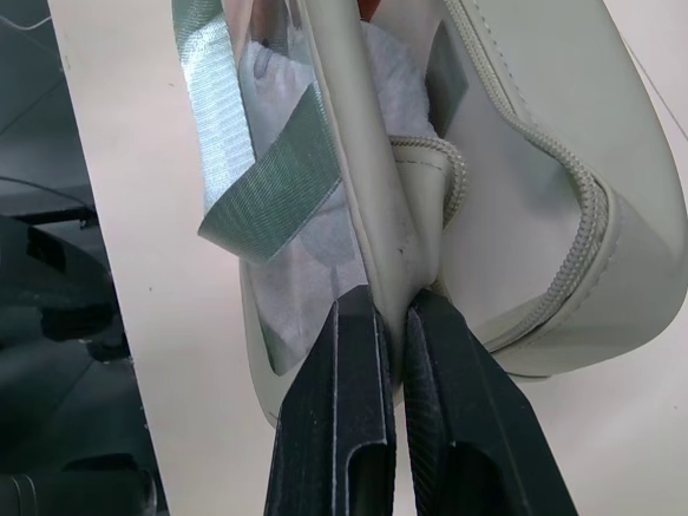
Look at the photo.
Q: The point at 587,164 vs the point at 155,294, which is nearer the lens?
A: the point at 587,164
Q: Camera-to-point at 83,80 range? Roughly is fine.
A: 266 millimetres
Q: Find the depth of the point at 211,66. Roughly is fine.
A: 179 millimetres
